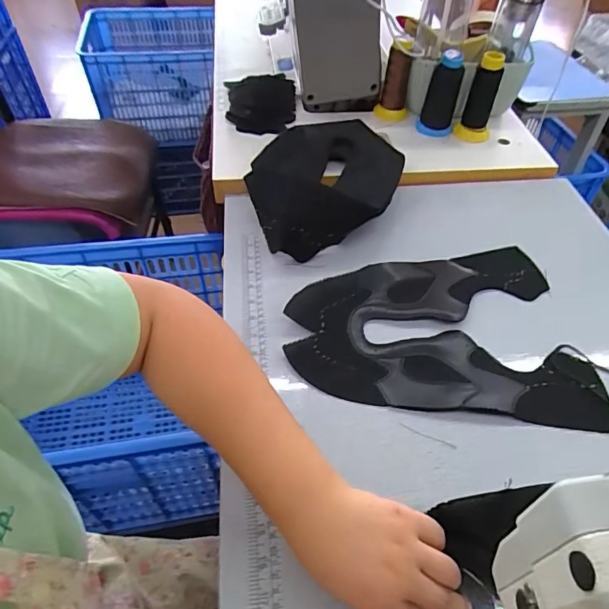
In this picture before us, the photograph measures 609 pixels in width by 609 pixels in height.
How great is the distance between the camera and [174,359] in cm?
36.1

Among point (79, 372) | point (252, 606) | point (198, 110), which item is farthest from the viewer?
point (198, 110)

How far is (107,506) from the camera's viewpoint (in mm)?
702

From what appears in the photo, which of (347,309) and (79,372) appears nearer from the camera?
(79,372)

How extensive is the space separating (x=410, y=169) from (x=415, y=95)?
8.56 inches

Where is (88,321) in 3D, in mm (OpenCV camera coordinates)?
(-142, 12, 309)

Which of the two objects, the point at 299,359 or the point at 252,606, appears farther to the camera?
the point at 299,359

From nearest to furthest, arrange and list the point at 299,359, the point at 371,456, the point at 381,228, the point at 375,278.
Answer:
the point at 371,456 → the point at 299,359 → the point at 375,278 → the point at 381,228

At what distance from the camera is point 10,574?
9.71 inches

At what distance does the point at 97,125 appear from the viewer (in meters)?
1.307

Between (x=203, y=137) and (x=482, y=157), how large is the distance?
113.5 centimetres

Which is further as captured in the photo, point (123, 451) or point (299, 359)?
point (123, 451)

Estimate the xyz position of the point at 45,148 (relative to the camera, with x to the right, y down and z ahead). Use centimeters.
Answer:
(-64.5, -38.7, 118.9)

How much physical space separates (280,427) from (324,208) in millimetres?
293

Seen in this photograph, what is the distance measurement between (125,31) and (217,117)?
46.73 inches

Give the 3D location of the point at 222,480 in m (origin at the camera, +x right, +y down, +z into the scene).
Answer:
(-0.070, 0.151, 0.390)

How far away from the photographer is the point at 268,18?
0.829m

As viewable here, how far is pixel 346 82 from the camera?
2.977 feet

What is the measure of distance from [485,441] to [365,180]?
1.307 ft

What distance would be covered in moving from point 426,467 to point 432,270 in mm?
252

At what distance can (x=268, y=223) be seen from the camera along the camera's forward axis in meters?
0.579

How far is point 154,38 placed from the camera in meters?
1.678

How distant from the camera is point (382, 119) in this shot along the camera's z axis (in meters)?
0.806
